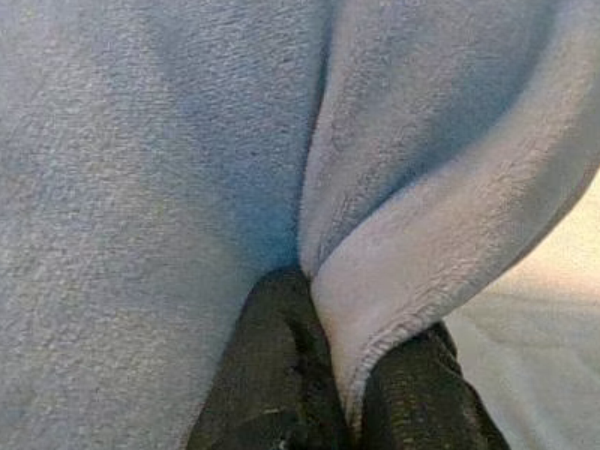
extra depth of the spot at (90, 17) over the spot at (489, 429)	2 cm.
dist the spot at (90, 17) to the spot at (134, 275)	4 cm.
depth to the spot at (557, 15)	8 cm.
